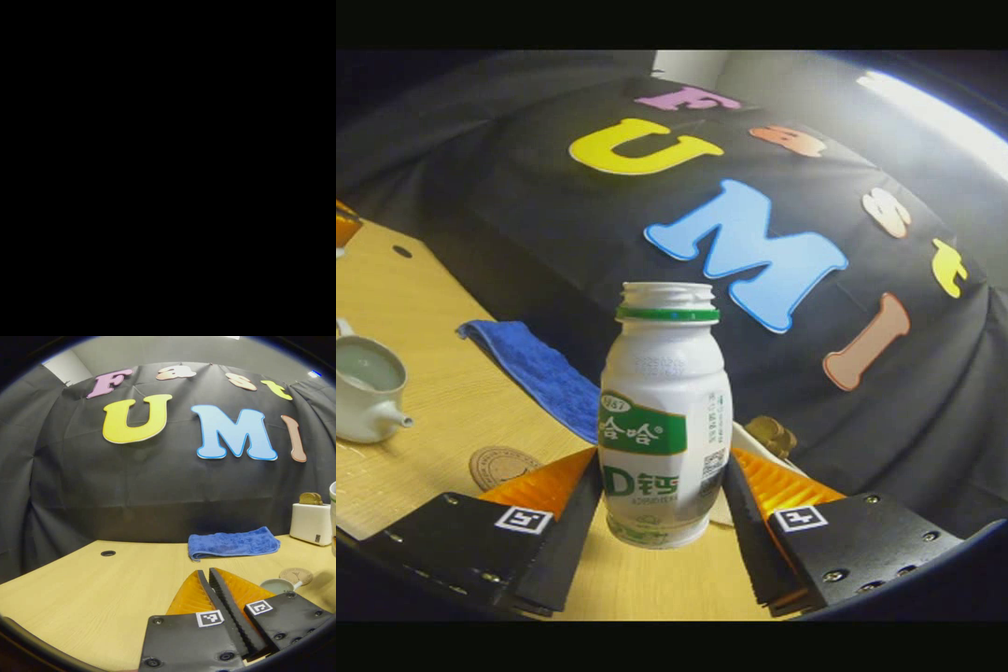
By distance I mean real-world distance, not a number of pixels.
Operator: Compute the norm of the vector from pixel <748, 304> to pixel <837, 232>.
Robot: Roughly 11.6 inches.
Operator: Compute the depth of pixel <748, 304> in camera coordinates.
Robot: Roughly 22.1 inches.
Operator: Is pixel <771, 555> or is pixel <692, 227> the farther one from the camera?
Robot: Pixel <692, 227>.
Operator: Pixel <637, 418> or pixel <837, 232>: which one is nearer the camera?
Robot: Pixel <637, 418>.
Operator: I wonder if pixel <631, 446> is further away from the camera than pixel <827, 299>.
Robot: Nope.
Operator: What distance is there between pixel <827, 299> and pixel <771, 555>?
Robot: Roughly 23.4 inches.
